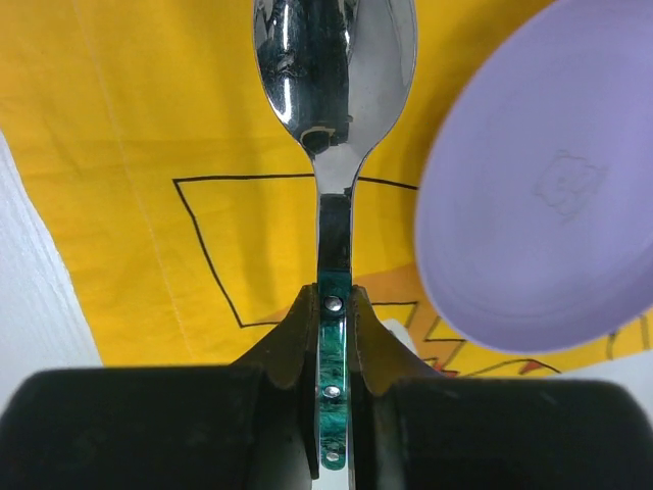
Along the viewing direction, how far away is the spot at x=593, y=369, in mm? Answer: 309 millimetres from the camera.
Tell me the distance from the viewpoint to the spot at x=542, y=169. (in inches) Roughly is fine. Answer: Its depth is about 8 inches.
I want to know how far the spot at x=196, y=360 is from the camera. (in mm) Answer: Approximately 224 millimetres.
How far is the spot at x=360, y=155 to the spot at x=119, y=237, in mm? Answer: Around 125 millimetres.
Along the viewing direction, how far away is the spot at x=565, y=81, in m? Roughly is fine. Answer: Approximately 0.19 metres.
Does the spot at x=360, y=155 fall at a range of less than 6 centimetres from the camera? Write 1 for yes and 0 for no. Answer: 0
